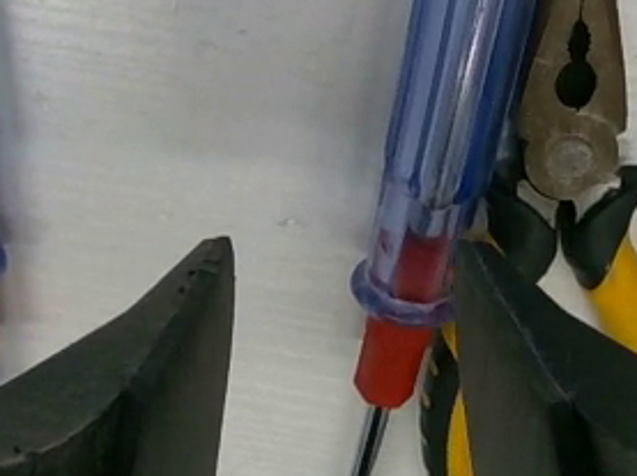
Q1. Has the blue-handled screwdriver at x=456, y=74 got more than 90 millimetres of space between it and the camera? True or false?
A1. True.

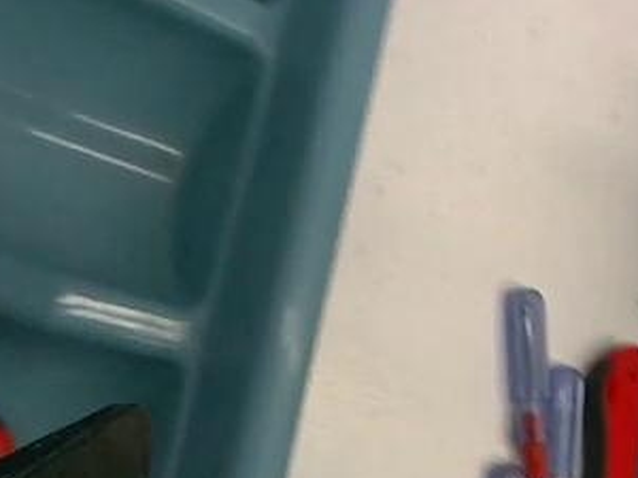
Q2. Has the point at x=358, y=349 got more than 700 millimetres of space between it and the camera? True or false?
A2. False.

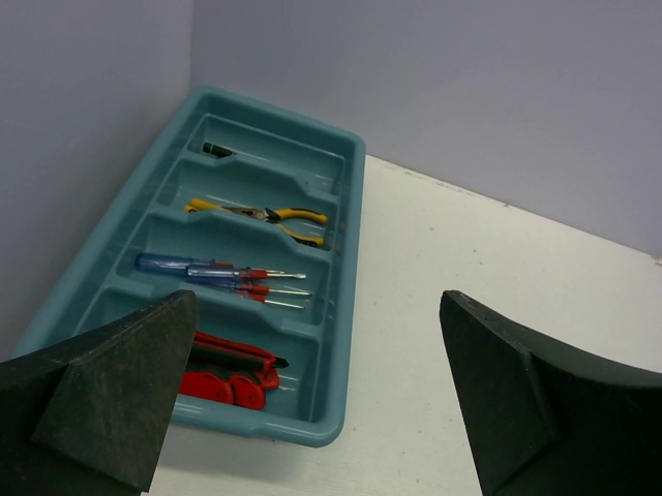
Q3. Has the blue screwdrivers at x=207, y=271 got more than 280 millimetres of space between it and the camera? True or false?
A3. True.

